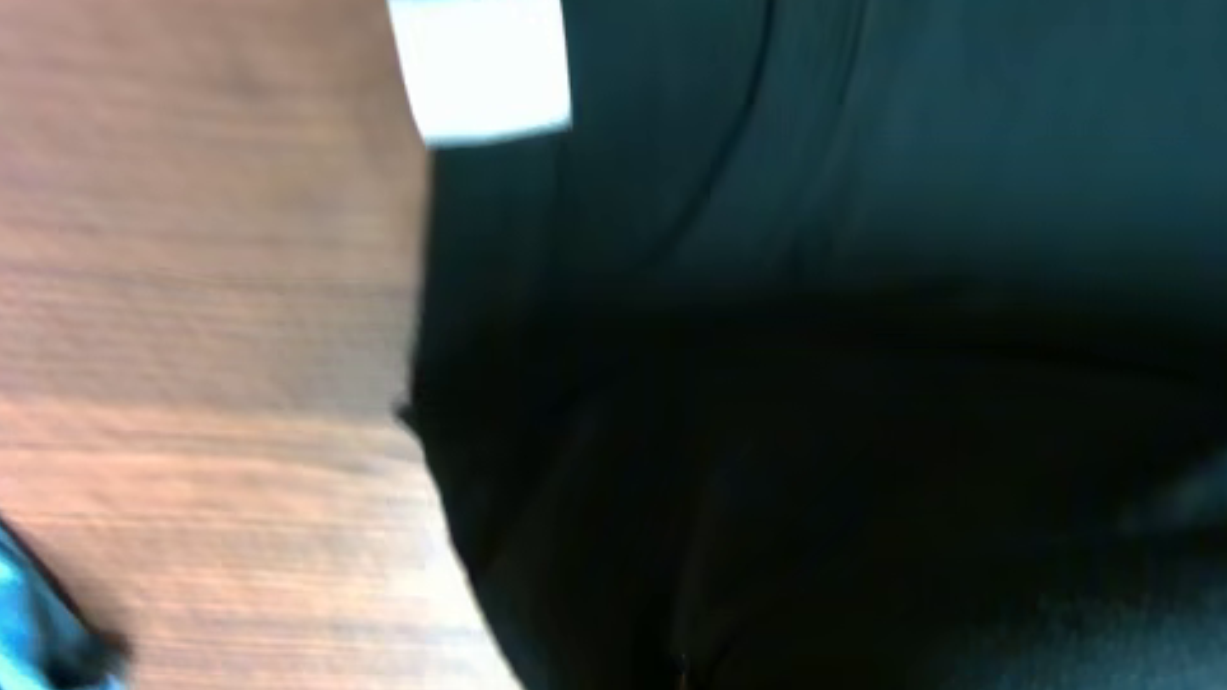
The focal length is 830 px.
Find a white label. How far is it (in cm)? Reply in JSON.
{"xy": [474, 19], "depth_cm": 17.3}
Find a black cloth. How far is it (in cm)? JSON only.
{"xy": [973, 311], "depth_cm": 22.2}
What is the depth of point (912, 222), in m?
0.209
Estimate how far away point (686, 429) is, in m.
0.215
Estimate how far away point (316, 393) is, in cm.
21.8
